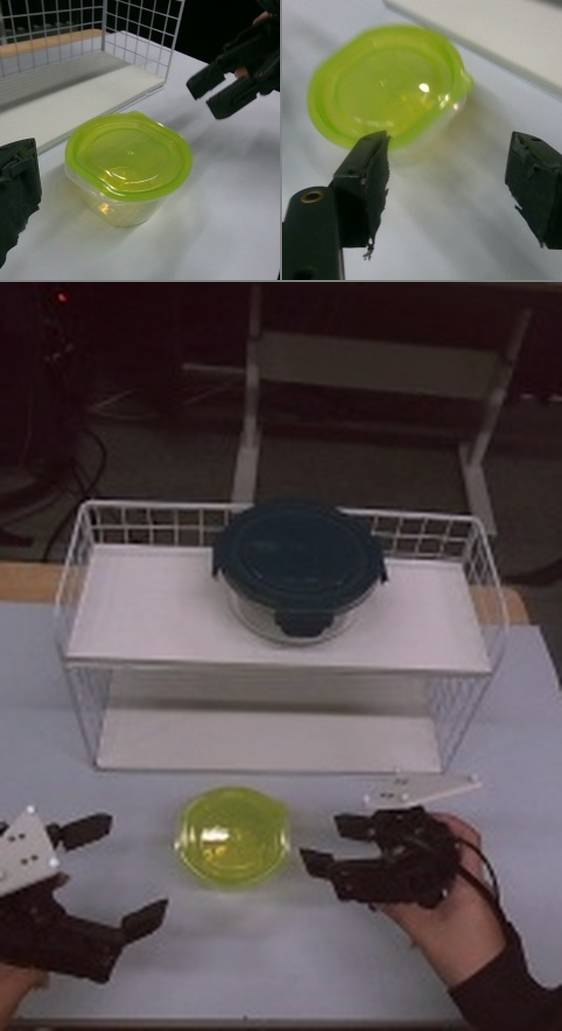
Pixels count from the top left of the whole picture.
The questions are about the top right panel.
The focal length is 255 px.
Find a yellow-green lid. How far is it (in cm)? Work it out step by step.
Location: (386, 82)
Opposite edges: (324, 134), (448, 41)
Size in pixels = sqrt((448 - 324)**2 + (134 - 41)**2) = 155 px
Physical size ~ 10.1 cm
Distance = focal length * physical size / size in pixels = 255 * 10.1 / 155 = 16.6 cm
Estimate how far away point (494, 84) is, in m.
0.226
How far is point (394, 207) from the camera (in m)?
0.190
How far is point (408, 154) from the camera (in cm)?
20.9
